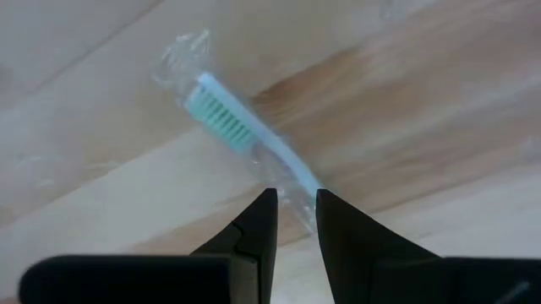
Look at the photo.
- Say which is nearer to the lens: pixel (401, 185) or pixel (58, 223). Reply in plain English.
- Should be pixel (401, 185).
- what is distance of pixel (428, 93) to the camera
(Unit: cm) Reply in plain English.
- Estimated at 10.3 cm.
- What's the camera depth reading for pixel (249, 110) in cm? Reply in plain English.
- Maybe 11.0 cm.
- What's the camera depth reading for pixel (351, 104) in cm? Reply in plain English.
- Somewhere near 10.7 cm.
- Tell me: pixel (106, 19) or pixel (386, 205), which is nearer the camera? Reply in plain English.
- Pixel (106, 19) is closer.
- Work out how far pixel (386, 205) is from pixel (401, 185). (Unit: cm) Reply in plain English.
- Roughly 1.3 cm.
- how far away is pixel (351, 104) from pixel (58, 223)
(Unit: cm) Reply in plain English.
- About 16.5 cm, straight-line.
